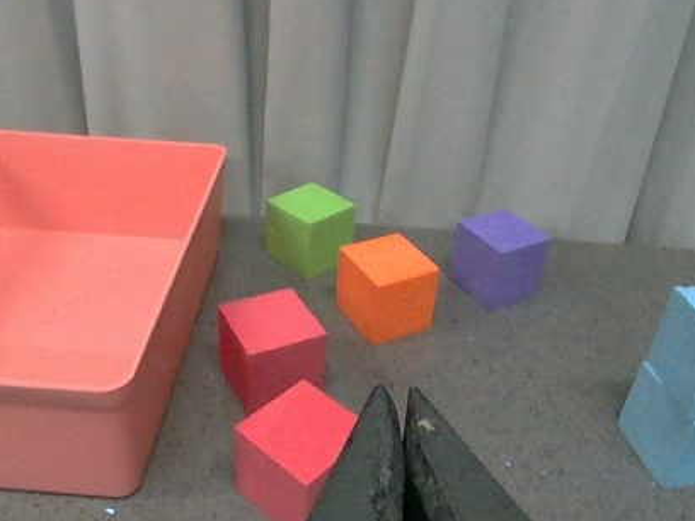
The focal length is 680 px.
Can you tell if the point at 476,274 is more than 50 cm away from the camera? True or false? true
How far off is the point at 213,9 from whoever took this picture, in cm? 61.9
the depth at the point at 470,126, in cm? 66.5
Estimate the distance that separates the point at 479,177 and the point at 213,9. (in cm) 30.8
